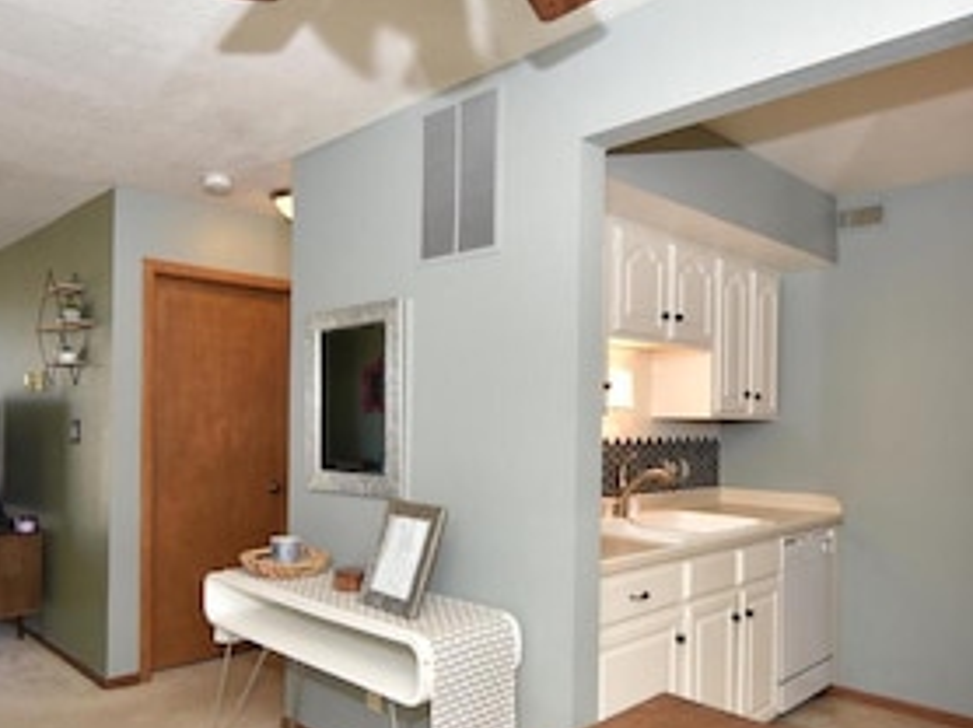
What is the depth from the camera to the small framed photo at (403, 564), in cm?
248.8
